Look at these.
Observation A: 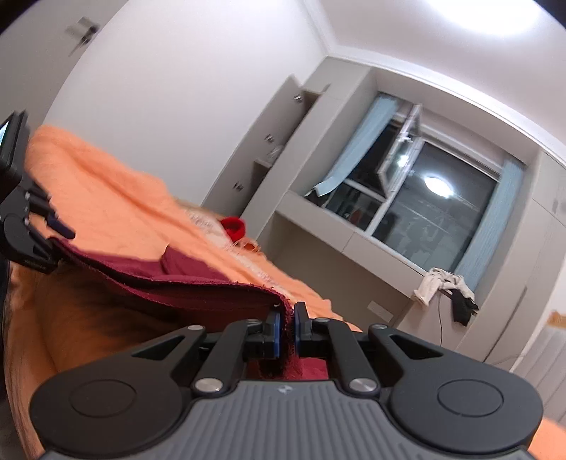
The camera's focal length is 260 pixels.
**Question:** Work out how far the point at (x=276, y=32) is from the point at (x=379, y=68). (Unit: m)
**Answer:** 1.06 metres

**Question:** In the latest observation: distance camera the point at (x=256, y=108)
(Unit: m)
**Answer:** 2.13 metres

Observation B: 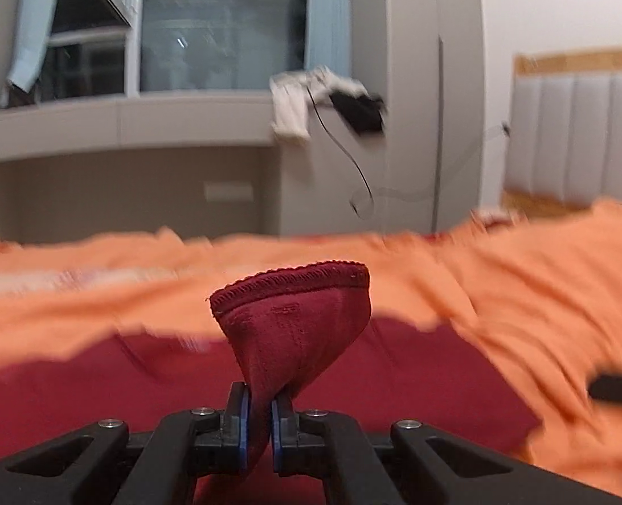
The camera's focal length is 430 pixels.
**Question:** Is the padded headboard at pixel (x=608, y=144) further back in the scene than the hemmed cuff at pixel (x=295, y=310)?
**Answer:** yes

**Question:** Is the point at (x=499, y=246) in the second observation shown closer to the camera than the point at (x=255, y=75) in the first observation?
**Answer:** yes

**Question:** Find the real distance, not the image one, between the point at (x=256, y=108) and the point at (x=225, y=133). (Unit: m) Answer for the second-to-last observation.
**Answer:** 0.39 metres

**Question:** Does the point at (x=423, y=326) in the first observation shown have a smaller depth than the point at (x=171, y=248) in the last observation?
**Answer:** no

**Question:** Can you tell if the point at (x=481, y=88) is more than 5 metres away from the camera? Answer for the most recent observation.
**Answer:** no

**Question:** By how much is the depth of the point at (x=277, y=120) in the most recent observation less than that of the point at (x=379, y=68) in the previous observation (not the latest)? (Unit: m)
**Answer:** 0.38 metres

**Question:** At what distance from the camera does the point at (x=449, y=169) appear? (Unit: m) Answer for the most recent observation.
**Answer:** 1.93 metres

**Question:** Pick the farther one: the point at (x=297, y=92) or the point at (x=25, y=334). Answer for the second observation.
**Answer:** the point at (x=297, y=92)

